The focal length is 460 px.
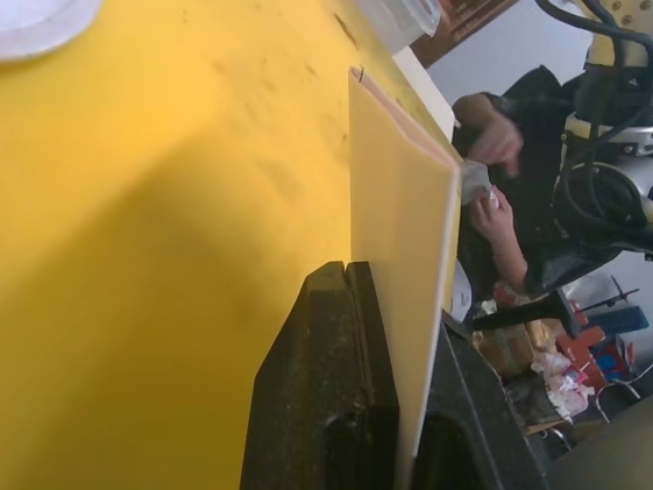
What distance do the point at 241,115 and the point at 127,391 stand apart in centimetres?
11.4

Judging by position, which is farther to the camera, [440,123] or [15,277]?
[440,123]

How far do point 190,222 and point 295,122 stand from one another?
0.314 ft

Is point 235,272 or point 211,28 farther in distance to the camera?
point 211,28

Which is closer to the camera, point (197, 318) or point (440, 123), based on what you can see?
point (197, 318)

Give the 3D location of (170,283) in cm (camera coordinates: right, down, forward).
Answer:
(-3.8, 0.9, 11.2)

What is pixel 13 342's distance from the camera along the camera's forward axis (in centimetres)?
8.0

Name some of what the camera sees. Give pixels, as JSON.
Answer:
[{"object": "person", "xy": [504, 191]}]

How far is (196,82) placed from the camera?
0.160 meters

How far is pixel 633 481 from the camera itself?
207 mm

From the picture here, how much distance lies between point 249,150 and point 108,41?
0.056 meters

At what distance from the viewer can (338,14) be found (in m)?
0.354

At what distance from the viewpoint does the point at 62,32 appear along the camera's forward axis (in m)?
0.110

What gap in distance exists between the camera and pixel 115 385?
9.0cm

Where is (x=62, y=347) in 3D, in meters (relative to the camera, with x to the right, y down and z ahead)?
(-0.050, 0.019, 0.086)

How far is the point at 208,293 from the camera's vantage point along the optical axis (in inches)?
4.71

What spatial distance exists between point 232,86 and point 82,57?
0.064 meters

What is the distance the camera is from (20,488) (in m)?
0.072
